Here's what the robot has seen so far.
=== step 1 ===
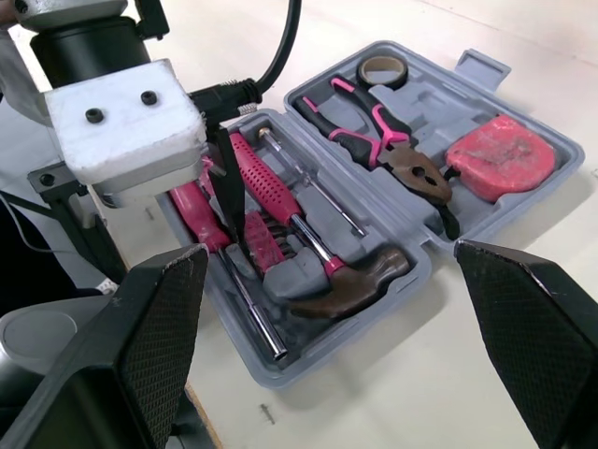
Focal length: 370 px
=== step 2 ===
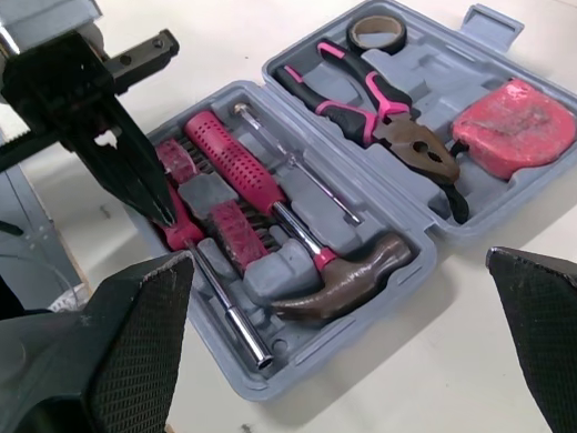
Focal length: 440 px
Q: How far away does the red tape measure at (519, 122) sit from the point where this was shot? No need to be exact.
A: Roughly 24 centimeters
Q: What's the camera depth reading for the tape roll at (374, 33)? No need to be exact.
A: Roughly 34 centimeters
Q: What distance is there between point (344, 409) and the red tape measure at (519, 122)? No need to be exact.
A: Roughly 18 centimeters
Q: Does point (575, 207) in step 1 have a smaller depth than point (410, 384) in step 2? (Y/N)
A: N
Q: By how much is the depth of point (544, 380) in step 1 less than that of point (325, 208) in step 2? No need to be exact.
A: 18 centimeters
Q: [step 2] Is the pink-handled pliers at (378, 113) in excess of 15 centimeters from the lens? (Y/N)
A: Y
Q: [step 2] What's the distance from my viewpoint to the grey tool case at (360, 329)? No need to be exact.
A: Roughly 20 centimeters
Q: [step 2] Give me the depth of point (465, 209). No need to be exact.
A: Roughly 23 centimeters
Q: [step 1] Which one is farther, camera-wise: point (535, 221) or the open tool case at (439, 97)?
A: The open tool case at (439, 97)
